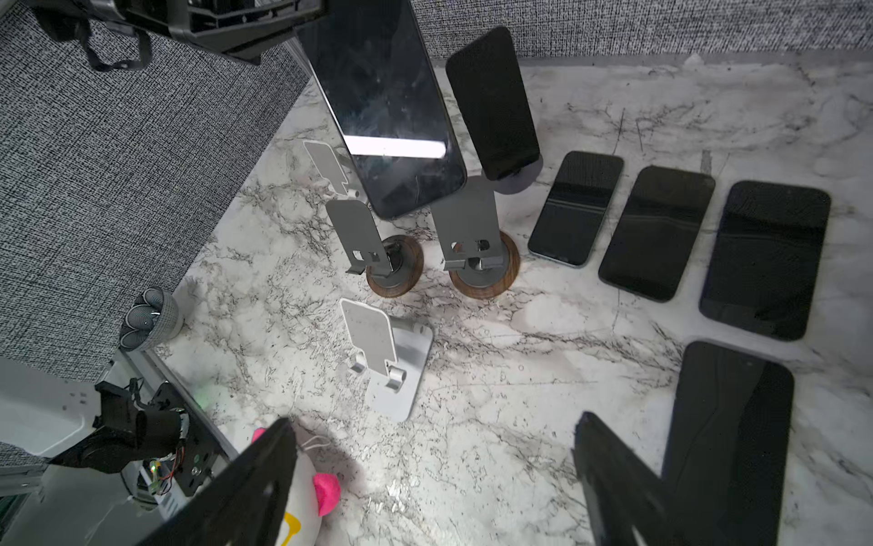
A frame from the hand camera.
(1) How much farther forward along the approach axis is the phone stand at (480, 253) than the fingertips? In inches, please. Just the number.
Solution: 9.6
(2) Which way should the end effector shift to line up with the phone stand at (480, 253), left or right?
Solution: right
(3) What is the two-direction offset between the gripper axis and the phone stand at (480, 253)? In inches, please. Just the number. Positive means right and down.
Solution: (+2.6, +2.2)
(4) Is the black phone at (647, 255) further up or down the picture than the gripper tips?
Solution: up
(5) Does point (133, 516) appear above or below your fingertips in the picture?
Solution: below
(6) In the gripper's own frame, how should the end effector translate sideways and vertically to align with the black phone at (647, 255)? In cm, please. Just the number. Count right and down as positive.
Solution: (+24.5, +5.4)
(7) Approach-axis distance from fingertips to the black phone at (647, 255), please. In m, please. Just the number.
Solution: 0.232
